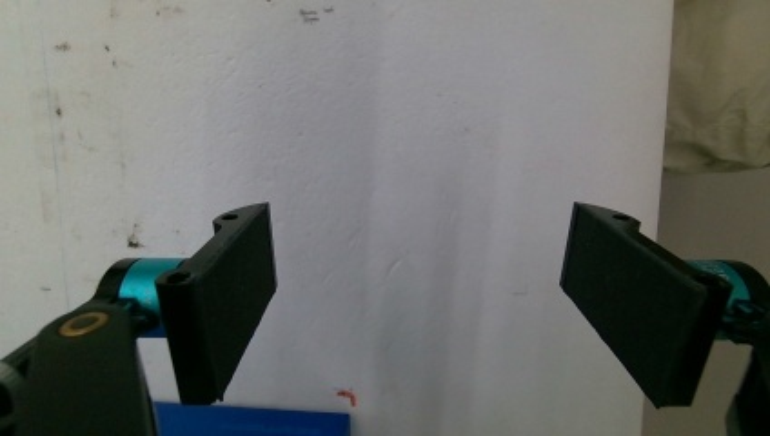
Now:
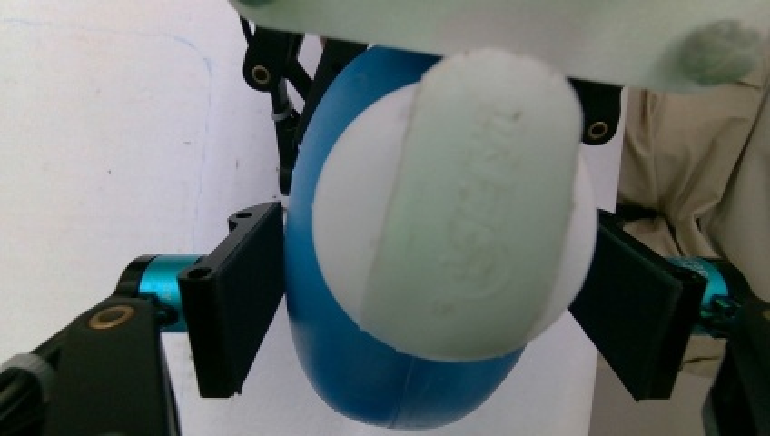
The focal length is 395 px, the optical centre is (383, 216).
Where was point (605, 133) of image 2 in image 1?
moved
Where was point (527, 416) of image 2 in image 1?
[561, 127]
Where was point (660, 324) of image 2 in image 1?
on the gripper
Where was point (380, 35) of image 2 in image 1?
moved
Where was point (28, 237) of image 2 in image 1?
out of view
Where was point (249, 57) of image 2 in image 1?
moved
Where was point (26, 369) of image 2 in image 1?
on the gripper
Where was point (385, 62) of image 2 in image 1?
moved
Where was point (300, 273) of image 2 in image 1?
moved
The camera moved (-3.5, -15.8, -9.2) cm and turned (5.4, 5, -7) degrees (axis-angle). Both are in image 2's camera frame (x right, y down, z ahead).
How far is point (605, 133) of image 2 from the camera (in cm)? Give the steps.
Match in image 1: it moved, so can't triangulate
Depth ≈ 9.3 cm
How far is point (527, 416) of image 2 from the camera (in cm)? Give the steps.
Match in image 1: (561, 127)
Lens distortion: small
With the camera's turn undone = (561, 127) rotated by (-5.4, -5, 7) degrees = (526, 187)
Parallax in y = 187 − 416 = -229 px
Pixels from centre = 187 − 216 = -29 px
Depth = (focal length × move down − pixels from centre × move ahead) / parallax = (395 × (-15.8) − (-29) × (-9.2)) / (-229) = (-6241 − 266.8) / (-229) = -6507.8 / (-229) = 28.4 cm
